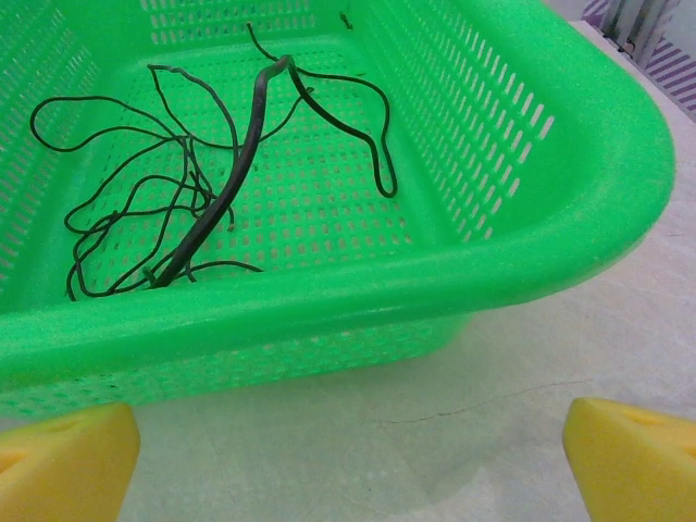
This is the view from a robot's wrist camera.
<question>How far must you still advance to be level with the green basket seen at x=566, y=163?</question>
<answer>5.2 centimetres</answer>
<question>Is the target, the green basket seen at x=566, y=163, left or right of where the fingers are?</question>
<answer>right</answer>
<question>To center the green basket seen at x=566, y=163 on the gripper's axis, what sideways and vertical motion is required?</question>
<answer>right: 6.1 centimetres; up: 4.5 centimetres</answer>
